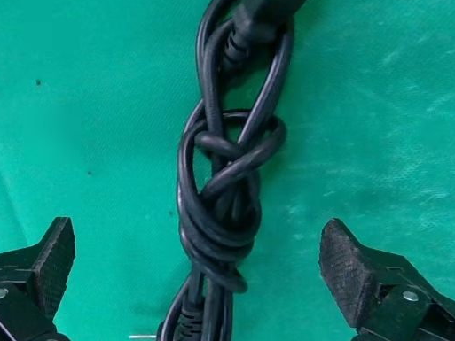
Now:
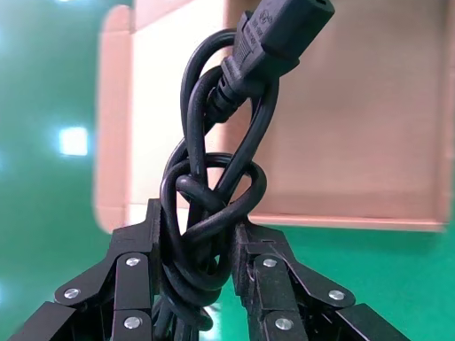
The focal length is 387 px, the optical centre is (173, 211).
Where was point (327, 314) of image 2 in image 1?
on the gripper
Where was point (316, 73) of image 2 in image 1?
out of view
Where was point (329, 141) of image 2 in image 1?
out of view
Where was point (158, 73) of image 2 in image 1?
out of view
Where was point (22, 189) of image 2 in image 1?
out of view
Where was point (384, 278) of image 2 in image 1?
out of view
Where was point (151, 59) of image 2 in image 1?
out of view
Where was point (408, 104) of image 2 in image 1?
out of view
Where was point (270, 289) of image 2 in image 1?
on the gripper
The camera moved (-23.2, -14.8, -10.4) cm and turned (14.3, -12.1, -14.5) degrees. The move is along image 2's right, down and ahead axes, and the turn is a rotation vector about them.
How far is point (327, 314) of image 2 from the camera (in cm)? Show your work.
Match in image 1: it moves with the camera, so can't triangulate
Depth by eye ~ 10.7 cm
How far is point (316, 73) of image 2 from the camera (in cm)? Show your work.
Match in image 1: out of view, so can't triangulate
Depth by eye ~ 36.7 cm
